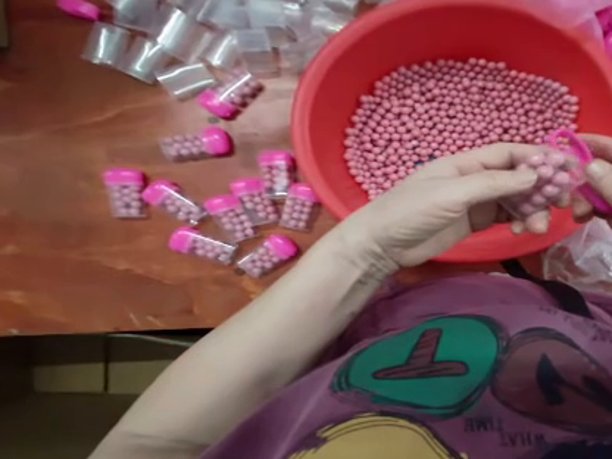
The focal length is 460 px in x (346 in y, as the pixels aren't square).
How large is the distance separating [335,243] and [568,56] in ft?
1.194

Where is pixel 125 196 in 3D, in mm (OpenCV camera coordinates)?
(-194, -46, 622)

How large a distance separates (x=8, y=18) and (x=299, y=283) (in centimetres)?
54.6

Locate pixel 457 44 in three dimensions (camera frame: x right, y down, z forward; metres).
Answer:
(0.157, -0.255, 0.490)

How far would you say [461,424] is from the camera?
6.93 inches

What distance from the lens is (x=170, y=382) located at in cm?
30.2

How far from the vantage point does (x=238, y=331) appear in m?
0.297

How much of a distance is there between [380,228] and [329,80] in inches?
10.65

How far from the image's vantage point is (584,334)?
244mm

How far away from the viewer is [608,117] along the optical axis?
0.422 m

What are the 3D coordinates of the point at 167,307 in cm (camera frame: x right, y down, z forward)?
(-16.3, 13.0, 63.5)

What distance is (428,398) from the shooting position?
0.177m

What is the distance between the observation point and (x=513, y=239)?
463 millimetres

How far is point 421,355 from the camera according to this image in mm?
205

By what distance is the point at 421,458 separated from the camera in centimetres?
15.9
